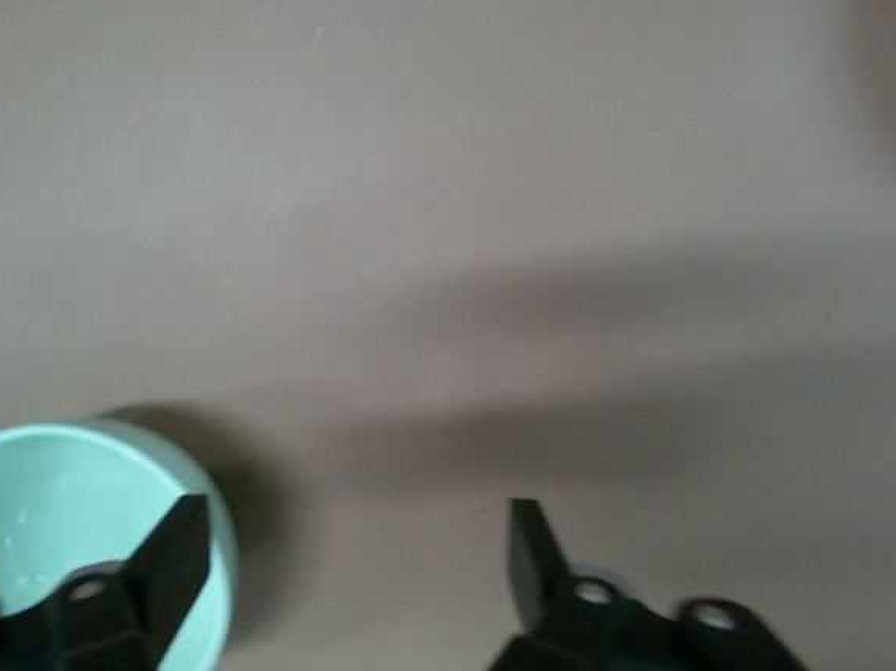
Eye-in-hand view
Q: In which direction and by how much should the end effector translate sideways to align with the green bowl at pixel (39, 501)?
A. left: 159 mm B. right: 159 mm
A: A. left: 159 mm
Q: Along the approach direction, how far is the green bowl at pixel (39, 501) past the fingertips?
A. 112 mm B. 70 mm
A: A. 112 mm
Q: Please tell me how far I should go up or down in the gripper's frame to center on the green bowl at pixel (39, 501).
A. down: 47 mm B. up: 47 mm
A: A. down: 47 mm
